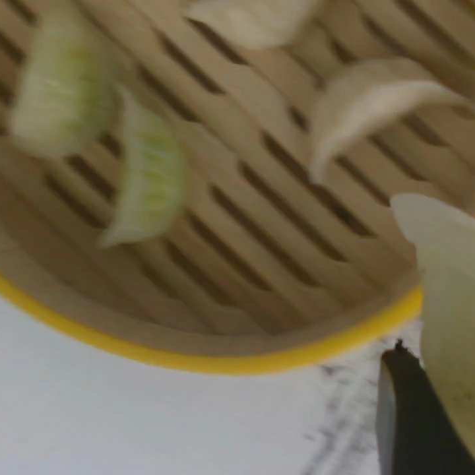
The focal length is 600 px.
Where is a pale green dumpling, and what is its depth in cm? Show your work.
Pixel: (63, 113)
Edges: (21, 73), (114, 97)
Size in the image = sqrt((114 - 21)^2 + (97 - 73)^2) = 96 px
Real size ≈ 3.3 cm
Depth = focal length * real size / size in the image = 600 * 3.3 / 96 = 20.6 cm
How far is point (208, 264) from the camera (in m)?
0.233
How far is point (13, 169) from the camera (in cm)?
23.7
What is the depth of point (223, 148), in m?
0.226
